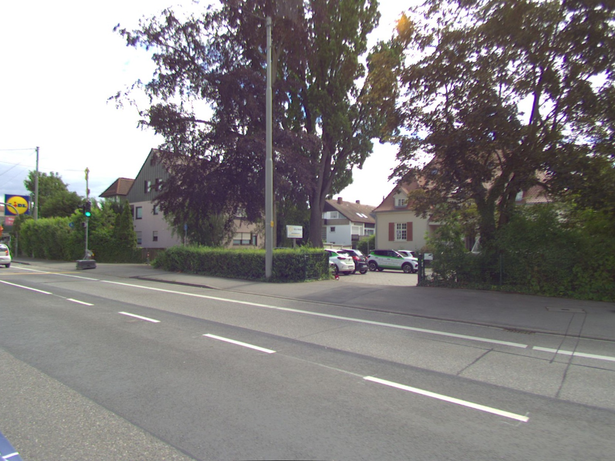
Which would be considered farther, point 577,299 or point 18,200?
point 18,200

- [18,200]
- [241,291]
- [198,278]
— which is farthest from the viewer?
[18,200]

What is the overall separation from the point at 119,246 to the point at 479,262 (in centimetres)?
2563

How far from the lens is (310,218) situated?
104 ft

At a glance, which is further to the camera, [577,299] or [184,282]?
[184,282]

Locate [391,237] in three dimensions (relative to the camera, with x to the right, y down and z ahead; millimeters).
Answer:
(8301, 740, 38827)

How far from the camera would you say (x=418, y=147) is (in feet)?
45.3

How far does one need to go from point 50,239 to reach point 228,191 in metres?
17.9

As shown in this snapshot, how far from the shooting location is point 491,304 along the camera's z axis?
1037 centimetres

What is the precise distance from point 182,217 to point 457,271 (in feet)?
60.9

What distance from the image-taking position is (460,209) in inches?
531

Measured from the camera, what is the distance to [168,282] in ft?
52.4

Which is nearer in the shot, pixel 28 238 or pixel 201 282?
pixel 201 282

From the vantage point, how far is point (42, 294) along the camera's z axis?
1122cm

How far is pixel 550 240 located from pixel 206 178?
60.6 ft

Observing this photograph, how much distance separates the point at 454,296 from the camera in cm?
1156

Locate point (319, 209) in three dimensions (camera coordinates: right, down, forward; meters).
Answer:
(0.97, -1.70, 31.70)

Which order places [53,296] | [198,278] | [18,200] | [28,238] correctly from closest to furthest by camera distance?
1. [53,296]
2. [198,278]
3. [28,238]
4. [18,200]

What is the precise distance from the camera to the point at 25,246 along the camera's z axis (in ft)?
112

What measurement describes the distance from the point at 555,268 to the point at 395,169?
546 centimetres

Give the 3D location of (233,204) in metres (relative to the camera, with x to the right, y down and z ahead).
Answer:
(-5.13, -1.75, 26.30)

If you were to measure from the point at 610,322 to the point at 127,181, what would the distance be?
165 feet

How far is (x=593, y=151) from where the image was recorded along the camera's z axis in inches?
407
